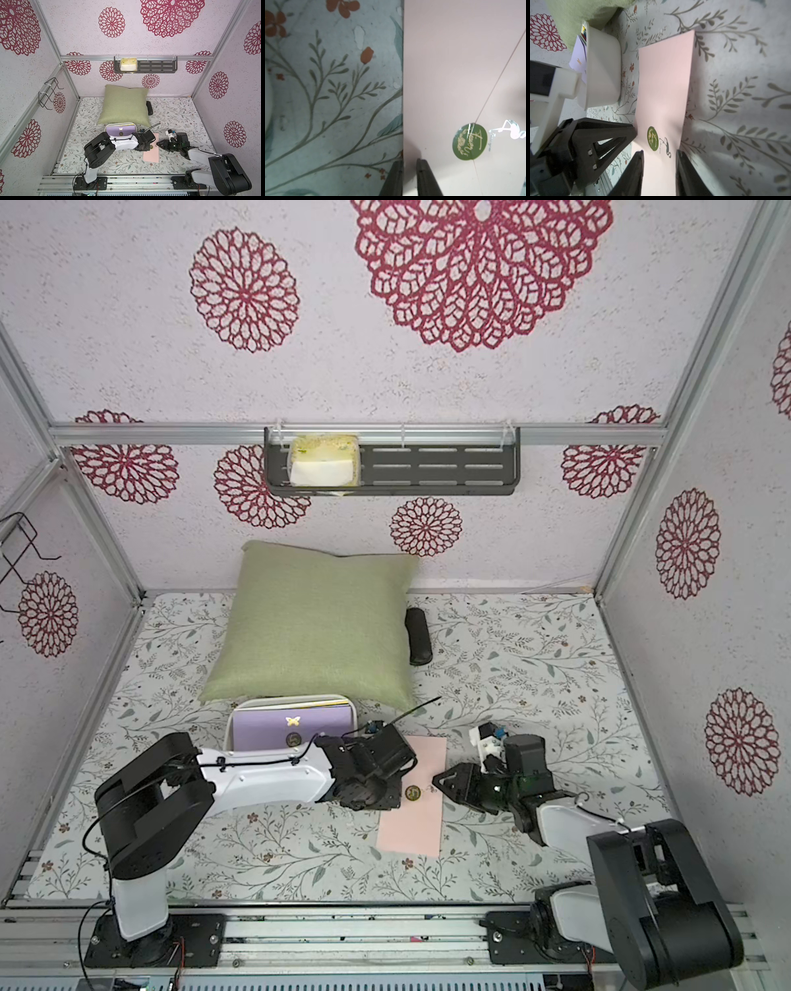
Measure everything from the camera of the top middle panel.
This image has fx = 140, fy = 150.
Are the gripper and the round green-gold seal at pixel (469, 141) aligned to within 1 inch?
no
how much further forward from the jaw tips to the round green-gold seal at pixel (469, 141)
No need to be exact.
0.01 metres
